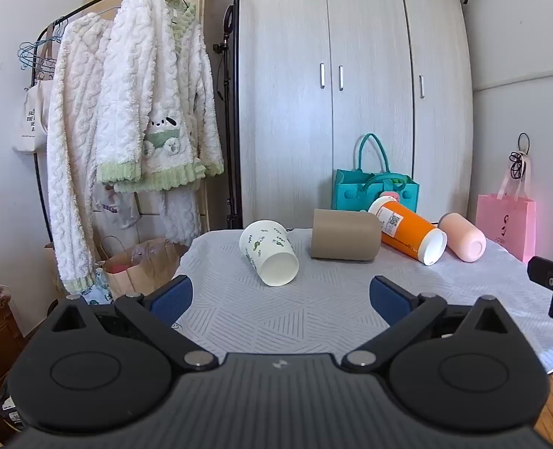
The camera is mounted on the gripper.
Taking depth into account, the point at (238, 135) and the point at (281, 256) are 29 inches apart.
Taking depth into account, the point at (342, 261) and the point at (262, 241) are 5 inches apart.
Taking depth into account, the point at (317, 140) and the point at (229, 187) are 17 inches apart.
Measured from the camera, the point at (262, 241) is 14 inches away.
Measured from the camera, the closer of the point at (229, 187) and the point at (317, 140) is the point at (317, 140).
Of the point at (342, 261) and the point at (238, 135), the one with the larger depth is the point at (238, 135).
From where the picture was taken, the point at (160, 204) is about 38 inches away.
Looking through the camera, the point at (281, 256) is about 13 inches away.
